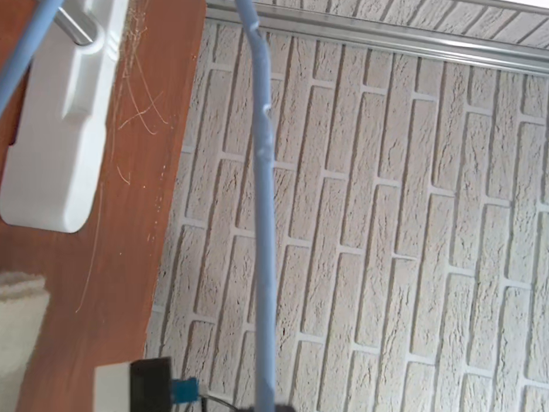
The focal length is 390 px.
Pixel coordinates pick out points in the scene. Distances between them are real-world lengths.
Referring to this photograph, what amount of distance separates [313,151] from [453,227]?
0.265 meters

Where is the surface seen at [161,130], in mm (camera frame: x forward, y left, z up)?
(512, 149, 92)

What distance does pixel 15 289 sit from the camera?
23.7 centimetres

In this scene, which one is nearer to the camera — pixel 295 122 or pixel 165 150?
pixel 165 150

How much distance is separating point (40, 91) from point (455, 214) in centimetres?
63.3

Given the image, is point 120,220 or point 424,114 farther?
point 424,114

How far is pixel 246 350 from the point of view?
661 mm

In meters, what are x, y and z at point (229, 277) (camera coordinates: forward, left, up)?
(0.669, 0.078, -0.113)

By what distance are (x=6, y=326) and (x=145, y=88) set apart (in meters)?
0.279

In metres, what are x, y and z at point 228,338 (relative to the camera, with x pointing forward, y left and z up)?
(0.662, 0.078, -0.206)

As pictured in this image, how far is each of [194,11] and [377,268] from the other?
47.7 centimetres

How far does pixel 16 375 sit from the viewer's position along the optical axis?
0.814 feet

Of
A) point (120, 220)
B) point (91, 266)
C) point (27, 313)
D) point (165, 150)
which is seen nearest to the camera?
point (27, 313)

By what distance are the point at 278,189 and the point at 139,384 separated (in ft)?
1.511

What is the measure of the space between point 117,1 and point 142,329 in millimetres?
440

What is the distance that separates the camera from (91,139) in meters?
0.251

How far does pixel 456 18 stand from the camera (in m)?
0.631

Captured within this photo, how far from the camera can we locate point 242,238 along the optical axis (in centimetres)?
67.4

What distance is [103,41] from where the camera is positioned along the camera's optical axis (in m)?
0.251

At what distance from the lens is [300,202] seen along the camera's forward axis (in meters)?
0.678

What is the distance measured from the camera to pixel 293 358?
660 mm

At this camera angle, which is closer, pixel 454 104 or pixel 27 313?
pixel 27 313

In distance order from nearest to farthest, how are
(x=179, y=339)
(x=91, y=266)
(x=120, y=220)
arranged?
1. (x=91, y=266)
2. (x=120, y=220)
3. (x=179, y=339)
